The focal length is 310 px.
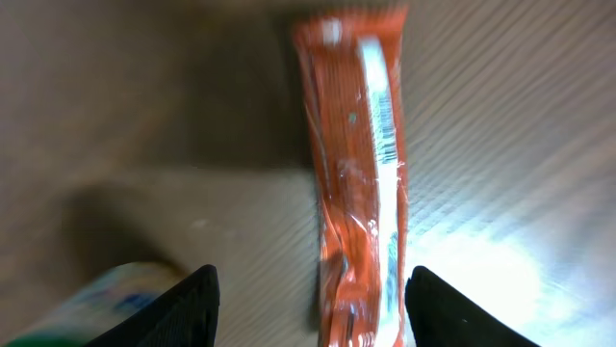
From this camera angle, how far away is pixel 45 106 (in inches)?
6.03

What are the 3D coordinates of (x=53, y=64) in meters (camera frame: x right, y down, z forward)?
(-0.123, -0.052, 0.148)

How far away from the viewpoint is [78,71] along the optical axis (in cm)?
14.8

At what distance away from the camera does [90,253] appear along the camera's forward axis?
17.0 cm

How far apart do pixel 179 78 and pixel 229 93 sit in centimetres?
2.5

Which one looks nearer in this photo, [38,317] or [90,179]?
[90,179]

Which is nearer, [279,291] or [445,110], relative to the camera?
[445,110]

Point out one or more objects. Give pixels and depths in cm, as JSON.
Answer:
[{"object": "orange snack packet", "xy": [358, 173], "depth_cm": 12.6}]

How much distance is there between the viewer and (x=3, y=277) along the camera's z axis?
17.7 centimetres

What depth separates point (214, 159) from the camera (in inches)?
6.04

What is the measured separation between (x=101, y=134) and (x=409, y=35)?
154 mm

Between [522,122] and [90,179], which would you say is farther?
[90,179]

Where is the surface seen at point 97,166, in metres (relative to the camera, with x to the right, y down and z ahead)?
(-0.109, -0.004, 0.158)

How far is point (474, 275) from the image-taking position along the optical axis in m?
0.157

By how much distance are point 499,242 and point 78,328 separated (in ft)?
0.611

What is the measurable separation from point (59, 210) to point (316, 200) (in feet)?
0.452

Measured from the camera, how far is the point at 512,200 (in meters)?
0.148

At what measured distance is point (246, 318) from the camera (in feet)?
0.563
